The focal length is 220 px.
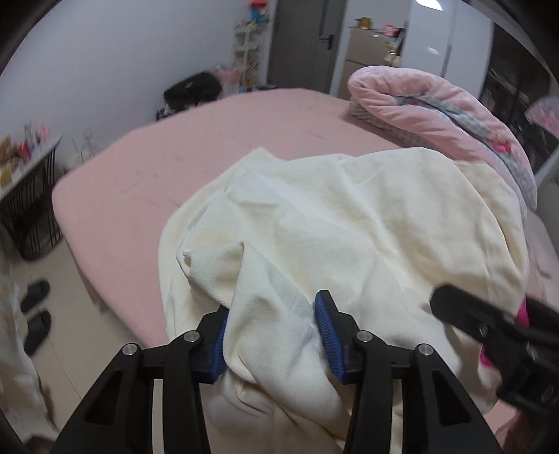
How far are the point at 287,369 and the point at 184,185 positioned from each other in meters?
0.331

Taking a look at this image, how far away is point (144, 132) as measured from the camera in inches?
18.29

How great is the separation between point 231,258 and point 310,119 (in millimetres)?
663

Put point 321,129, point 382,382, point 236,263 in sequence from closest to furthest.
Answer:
point 382,382 < point 236,263 < point 321,129

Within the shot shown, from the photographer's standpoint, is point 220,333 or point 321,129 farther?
point 321,129

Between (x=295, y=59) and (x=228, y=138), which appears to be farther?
(x=295, y=59)

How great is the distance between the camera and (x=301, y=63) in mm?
1602

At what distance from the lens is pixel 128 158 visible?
37.5 cm

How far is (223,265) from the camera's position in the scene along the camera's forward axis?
0.106 metres

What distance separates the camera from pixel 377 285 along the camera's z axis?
0.119 metres

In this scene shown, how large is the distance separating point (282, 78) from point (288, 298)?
8.027 ft

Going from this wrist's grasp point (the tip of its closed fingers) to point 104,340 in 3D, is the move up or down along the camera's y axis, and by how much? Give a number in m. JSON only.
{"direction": "down", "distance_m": 0.290}

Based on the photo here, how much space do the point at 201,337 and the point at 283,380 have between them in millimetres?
37

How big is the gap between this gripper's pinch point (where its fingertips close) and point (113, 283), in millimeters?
208

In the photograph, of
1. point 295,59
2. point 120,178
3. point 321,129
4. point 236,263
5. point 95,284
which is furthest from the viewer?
point 295,59

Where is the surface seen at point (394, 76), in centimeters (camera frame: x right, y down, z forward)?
(37.5, -52.0, 46.4)

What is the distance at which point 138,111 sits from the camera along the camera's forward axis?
3.947ft

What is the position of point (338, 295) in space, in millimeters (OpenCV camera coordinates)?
(35, 32, 118)

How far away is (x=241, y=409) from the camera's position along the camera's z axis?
0.079 meters

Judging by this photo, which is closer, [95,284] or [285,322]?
[285,322]

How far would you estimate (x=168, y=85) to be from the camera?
1250 mm

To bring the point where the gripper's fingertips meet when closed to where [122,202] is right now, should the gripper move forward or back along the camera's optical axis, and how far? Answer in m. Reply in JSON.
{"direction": "forward", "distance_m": 0.154}

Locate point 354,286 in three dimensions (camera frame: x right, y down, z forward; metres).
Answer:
(0.046, 0.028, 0.121)

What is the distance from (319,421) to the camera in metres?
0.068

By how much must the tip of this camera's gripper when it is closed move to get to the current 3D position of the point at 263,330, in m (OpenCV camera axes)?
(-0.006, 0.004, -0.044)

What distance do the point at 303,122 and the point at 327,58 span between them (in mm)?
1627

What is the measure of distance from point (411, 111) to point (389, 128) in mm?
145
